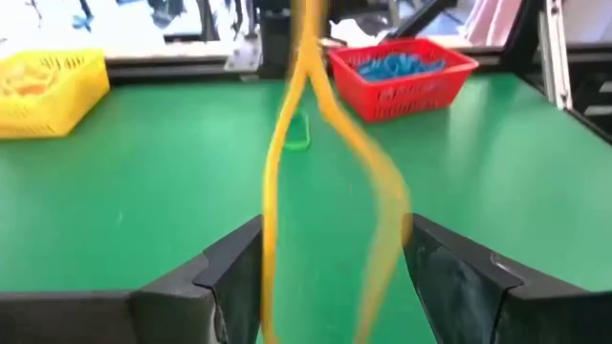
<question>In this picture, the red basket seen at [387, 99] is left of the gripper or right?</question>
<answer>Right</answer>
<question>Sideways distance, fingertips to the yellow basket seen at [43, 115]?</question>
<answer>296mm left</answer>
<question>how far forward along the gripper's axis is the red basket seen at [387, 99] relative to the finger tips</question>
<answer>~255mm</answer>
